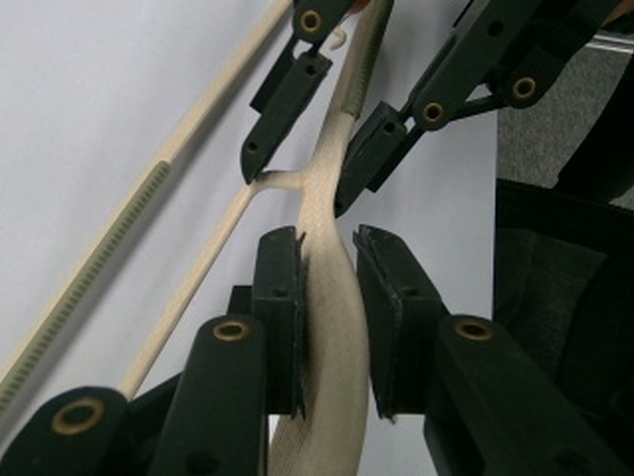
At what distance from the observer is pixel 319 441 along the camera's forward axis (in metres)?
0.073

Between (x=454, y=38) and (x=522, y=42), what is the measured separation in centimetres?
1.6

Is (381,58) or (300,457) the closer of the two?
(300,457)

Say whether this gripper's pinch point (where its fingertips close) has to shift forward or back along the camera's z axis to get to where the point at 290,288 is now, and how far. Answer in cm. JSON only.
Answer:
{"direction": "back", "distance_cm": 3.7}

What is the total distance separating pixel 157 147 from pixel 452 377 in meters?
0.159

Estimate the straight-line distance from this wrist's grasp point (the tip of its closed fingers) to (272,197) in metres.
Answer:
0.071

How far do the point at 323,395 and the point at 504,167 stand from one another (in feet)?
3.264

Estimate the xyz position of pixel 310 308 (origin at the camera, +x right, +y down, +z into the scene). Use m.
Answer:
(-0.002, 0.014, 0.086)

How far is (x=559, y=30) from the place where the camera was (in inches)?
4.24

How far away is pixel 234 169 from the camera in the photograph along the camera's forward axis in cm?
18.0

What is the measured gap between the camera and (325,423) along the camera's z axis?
74 mm

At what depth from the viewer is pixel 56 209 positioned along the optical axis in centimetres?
16.8

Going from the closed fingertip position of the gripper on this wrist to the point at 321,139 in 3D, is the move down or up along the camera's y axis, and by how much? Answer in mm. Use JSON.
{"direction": "up", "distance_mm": 35}

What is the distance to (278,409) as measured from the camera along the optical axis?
0.240 feet

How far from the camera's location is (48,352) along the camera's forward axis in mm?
148

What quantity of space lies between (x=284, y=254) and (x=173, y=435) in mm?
46

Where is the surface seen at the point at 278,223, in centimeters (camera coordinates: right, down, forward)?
(-1.6, -0.6, 17.3)

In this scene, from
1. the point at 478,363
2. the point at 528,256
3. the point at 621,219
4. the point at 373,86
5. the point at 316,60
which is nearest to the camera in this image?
the point at 478,363

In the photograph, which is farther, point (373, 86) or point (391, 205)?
point (373, 86)

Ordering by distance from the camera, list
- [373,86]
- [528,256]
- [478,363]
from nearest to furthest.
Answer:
[478,363] < [373,86] < [528,256]

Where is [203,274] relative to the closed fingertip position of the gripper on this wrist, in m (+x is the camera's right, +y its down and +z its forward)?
(-0.045, 0.007, 0.049)

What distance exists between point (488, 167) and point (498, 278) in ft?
0.282

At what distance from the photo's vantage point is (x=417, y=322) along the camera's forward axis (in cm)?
7.5

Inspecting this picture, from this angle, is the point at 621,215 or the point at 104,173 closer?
the point at 104,173

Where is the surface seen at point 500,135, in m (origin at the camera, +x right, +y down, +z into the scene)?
(0.407, -0.228, 0.993)

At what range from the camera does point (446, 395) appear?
70 mm
